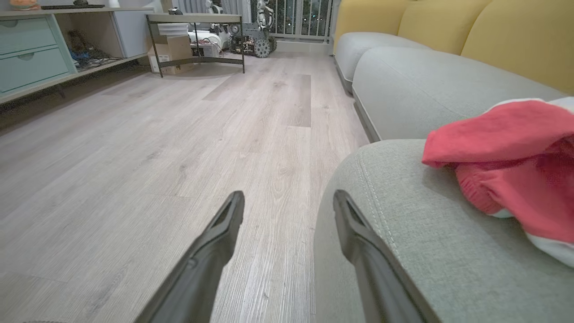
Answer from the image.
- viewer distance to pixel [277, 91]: 172.3 cm
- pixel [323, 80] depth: 205.2 cm
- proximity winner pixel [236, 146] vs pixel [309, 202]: Pixel [309, 202]
